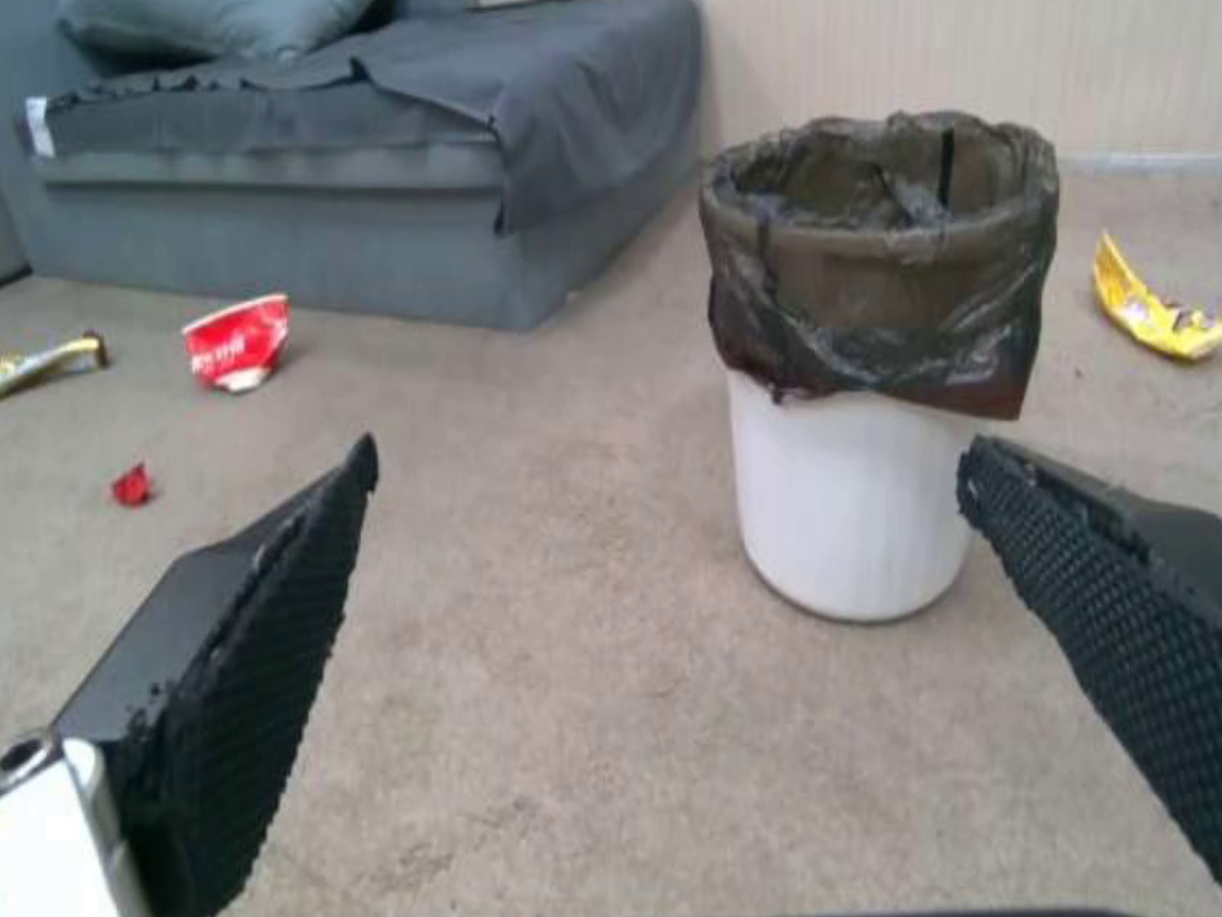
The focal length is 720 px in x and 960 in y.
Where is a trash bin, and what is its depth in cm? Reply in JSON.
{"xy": [879, 252], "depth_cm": 48.1}
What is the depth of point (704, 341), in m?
1.050
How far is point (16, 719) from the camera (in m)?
0.609
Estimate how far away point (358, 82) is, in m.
1.062
